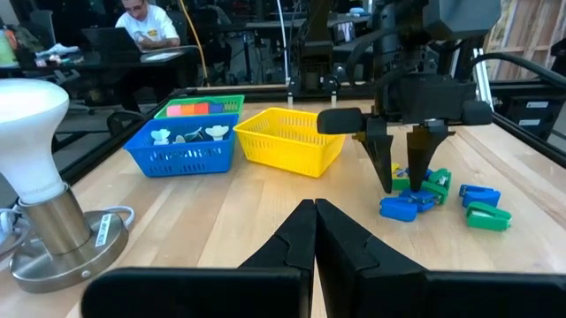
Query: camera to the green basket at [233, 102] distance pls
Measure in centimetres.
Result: 58.5 cm
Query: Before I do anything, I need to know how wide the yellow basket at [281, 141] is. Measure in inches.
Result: 6.4 in
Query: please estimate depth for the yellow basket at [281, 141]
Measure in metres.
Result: 0.396 m
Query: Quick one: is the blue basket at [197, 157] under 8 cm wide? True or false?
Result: false
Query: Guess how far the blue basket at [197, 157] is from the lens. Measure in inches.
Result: 16.1 in
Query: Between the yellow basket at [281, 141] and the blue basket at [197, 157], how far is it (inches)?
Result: 4.8 in
